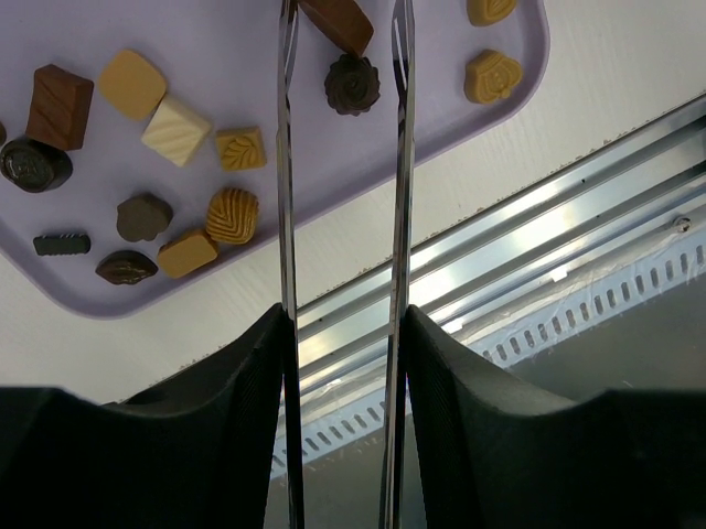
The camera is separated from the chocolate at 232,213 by 23.3 centimeters.
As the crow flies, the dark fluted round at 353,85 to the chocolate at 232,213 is 9.1 centimeters.
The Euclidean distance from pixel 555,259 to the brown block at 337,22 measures 20.5 centimeters.
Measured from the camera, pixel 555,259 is 29.4 centimeters away.
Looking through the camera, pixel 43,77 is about 19.5 centimeters away.
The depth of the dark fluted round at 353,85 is 21.0 centimeters.
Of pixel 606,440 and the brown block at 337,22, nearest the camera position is pixel 606,440.
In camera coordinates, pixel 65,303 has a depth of 25.5 centimeters.
